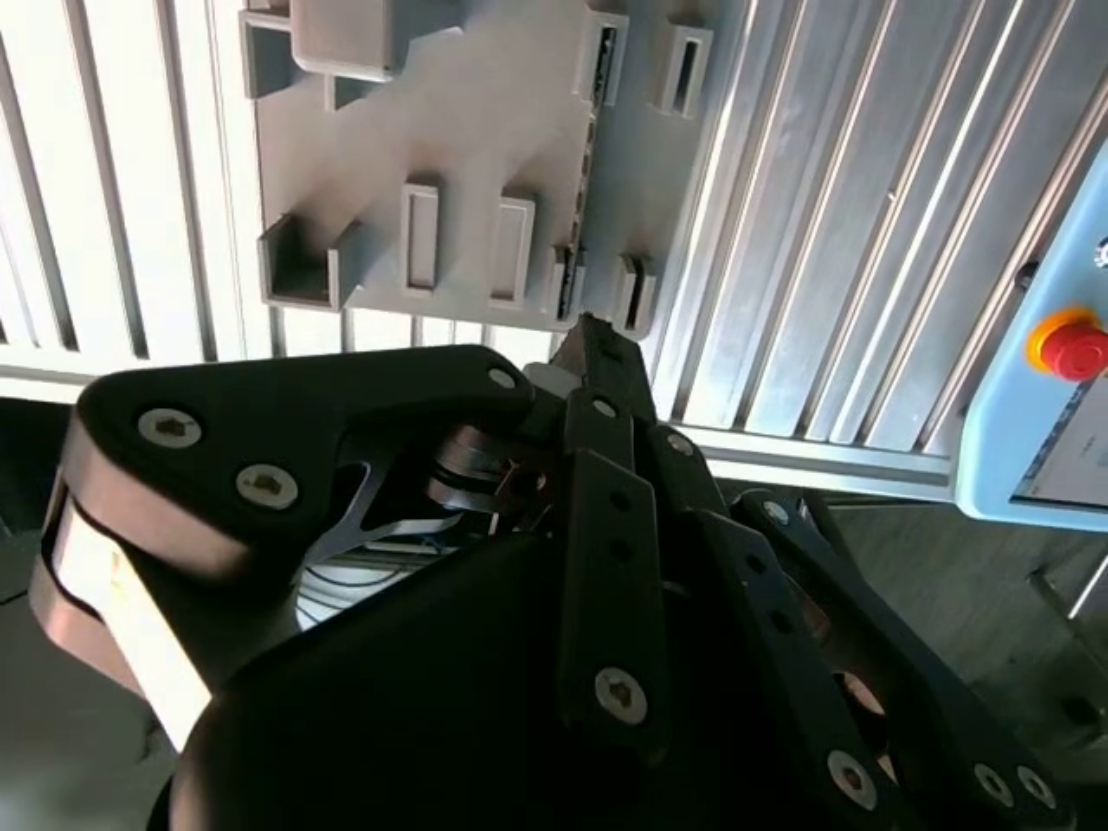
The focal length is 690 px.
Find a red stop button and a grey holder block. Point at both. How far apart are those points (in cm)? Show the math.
Red stop button: at (1075, 350), depth: about 33.9 cm
Grey holder block: at (302, 276), depth: about 35.3 cm
Difference across the image: about 39.3 cm
Depth difference = 35.3 - 33.9 = 1.4 cm
Distance = sqrt(difference across the image^2 + depth difference^2) = sqrt(39.3^2 + 1.4^2) = 39.3 cm
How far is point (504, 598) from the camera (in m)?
0.082
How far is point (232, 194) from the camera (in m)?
0.347
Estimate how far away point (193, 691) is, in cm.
6.8
